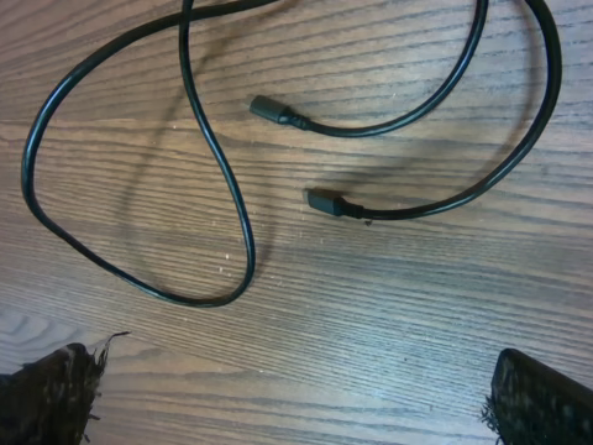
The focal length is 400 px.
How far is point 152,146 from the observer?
0.859 ft

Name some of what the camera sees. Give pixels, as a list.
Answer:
- looped cable [404, 213]

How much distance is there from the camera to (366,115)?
209mm

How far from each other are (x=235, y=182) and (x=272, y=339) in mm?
103

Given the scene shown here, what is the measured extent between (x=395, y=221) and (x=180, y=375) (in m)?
0.196

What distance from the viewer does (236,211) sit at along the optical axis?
0.249 m

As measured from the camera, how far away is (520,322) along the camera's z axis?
202mm

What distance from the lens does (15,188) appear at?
0.318 metres

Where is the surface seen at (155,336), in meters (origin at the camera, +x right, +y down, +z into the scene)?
(-0.104, 0.084, 0.297)

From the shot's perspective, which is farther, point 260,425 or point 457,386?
point 260,425

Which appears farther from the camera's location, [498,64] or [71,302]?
[71,302]

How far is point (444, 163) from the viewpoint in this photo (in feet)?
0.655

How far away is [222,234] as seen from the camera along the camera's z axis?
256mm

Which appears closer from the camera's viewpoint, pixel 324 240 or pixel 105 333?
pixel 324 240

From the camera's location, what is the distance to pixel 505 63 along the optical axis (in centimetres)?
18.1

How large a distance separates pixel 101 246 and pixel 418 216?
0.226m

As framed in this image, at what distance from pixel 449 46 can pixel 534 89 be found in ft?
0.142

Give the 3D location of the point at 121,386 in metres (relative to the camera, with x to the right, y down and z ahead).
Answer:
(-0.140, 0.131, 0.321)
